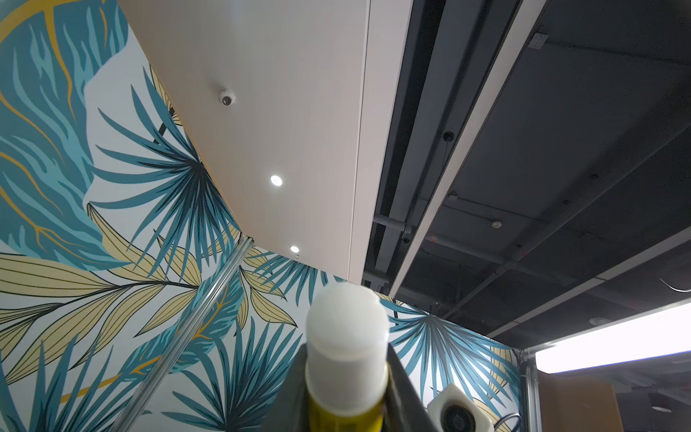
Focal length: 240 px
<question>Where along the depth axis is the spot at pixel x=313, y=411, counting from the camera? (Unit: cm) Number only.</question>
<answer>7.2</answer>
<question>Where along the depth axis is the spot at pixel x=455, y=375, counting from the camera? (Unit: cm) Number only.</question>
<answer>73.6</answer>
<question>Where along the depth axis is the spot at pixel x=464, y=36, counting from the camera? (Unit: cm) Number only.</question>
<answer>168.4</answer>
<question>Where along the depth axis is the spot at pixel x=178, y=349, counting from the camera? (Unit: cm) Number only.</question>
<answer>73.7</answer>
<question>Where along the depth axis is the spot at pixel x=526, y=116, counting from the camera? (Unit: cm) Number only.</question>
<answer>218.6</answer>
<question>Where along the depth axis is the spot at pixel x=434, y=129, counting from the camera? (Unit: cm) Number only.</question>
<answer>222.1</answer>
